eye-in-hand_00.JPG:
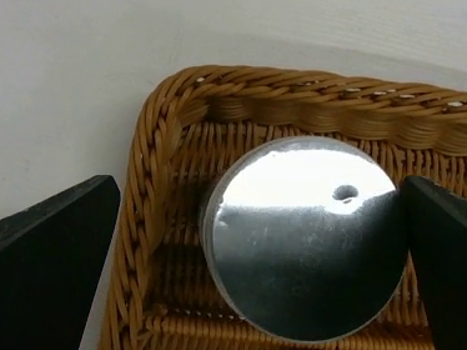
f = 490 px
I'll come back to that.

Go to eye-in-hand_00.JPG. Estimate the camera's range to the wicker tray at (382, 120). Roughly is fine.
Looks like 26 cm.

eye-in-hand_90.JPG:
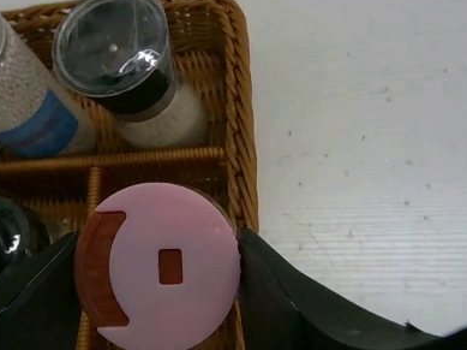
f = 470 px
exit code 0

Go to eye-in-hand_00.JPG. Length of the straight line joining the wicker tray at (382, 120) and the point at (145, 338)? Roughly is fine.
I'd say 16 cm.

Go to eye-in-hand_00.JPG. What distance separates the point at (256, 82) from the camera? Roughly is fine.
Roughly 24 cm.

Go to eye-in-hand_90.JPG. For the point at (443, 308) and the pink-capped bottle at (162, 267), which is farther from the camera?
My answer is the point at (443, 308).

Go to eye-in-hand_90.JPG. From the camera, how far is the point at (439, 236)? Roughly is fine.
Maybe 33 cm.

